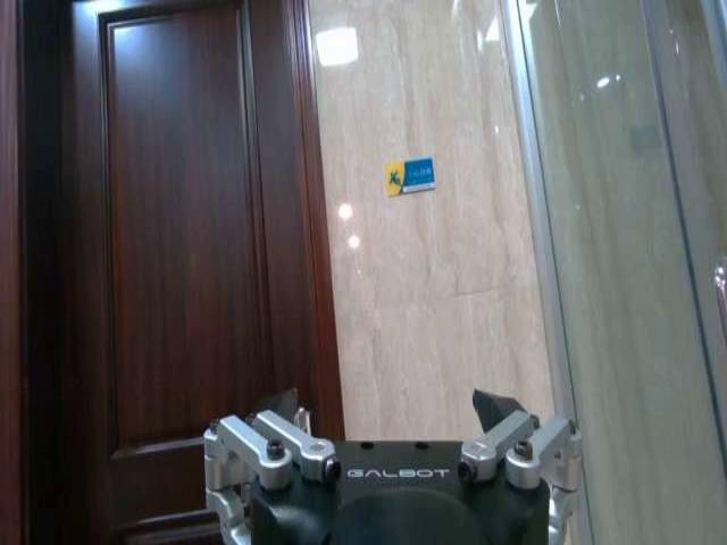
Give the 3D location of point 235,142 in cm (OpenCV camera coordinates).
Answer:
(-37.2, -29.0, 106.1)

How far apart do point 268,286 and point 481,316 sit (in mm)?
567

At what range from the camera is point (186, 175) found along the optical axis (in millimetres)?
1052

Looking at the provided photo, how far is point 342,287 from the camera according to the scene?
0.921 m

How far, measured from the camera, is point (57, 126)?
1046 mm

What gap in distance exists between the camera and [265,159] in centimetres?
105.2

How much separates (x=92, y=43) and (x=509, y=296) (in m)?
1.316

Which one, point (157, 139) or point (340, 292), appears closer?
point (340, 292)

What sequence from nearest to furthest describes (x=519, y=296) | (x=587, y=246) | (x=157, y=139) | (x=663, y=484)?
(x=663, y=484), (x=587, y=246), (x=519, y=296), (x=157, y=139)

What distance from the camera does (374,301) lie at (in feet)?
3.017

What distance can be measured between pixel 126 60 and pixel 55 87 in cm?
20.0

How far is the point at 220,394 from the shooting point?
3.252 feet

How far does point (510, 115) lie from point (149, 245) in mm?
1026

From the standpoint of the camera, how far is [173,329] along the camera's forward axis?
3.307 feet

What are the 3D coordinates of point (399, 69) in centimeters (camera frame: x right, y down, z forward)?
(9.1, -41.2, 97.6)

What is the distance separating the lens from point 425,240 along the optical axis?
937 millimetres

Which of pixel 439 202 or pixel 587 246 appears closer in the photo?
pixel 587 246

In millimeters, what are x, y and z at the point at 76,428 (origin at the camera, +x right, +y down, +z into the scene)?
(-768, 305, 975)

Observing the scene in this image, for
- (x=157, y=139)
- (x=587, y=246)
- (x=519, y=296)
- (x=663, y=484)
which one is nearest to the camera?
(x=663, y=484)

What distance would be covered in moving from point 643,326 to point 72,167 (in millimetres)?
1428

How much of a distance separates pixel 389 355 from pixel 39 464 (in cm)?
87.6

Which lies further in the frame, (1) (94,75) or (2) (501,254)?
(1) (94,75)

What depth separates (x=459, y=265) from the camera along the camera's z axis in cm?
93.3
